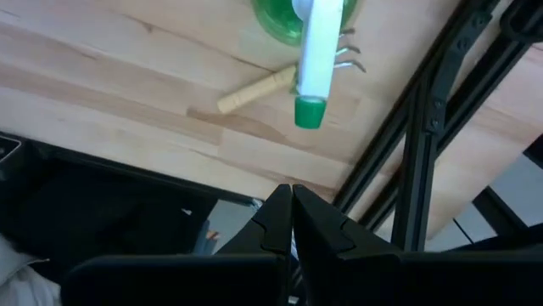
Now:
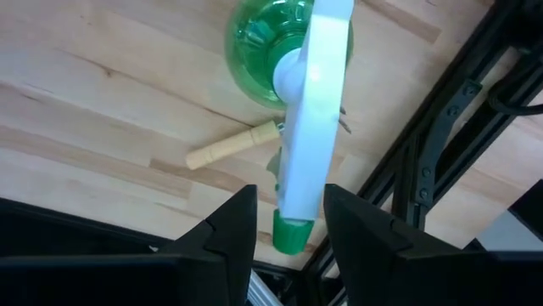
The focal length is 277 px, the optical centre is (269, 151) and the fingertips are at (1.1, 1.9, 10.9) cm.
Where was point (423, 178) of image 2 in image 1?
[434, 109]
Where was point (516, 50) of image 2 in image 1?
out of view
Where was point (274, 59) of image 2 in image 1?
out of view
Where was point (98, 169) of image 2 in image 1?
[143, 119]
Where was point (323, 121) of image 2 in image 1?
[330, 12]
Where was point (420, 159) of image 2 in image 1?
[431, 91]
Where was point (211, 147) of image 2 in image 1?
[240, 92]
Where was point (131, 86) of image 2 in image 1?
[169, 40]
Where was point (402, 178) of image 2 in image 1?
[414, 114]
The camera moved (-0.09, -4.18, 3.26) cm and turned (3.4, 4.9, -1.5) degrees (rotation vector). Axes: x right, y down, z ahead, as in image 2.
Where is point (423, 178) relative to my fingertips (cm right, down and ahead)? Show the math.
Same point in image 1: (434, 109)
Lens distortion: small
With the camera's turn undone = (434, 109) rotated by (-3.4, -4.9, 1.5) degrees = (403, 131)
Disparity in y = 131 - 178 = -47 px
Pixels from centre = 131 - 151 = -20 px
Depth = (focal length × move down - pixels from centre × move ahead) / disparity = (277 × (-4.18) - (-20) × 3.26) / (-47) = (-1157.86 - (-65.2)) / (-47) = -1092.66 / (-47) = 23.2 cm
Right of the camera = (x - centre x) × depth / focal length = (423 - 269) × 23.2 / 277 = 12.9 cm
Down from the camera = (y - centre y) × depth / focal length = (178 - 151) × 23.2 / 277 = 2.3 cm
Offset = (right, down, depth) - fingertips = (12.9, 2.3, 23.2) - (1.1, 1.9, 10.9) = (11.8, 0.4, 12.3) cm
Would closing now pinch that exact spot? no
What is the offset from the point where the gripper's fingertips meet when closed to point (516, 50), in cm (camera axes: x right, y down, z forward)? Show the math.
Same point in image 1: out of view, so can't triangulate
Depth by eye ≈ 21.7 cm
Right of the camera ≈ 19.6 cm
Down from the camera ≈ -8.0 cm
Offset = (right, down, depth) - fingertips = (19.6, -8.0, 21.7) - (1.1, 1.9, 10.9) = (18.5, -9.9, 10.8) cm
Would closing now pinch that exact spot? no
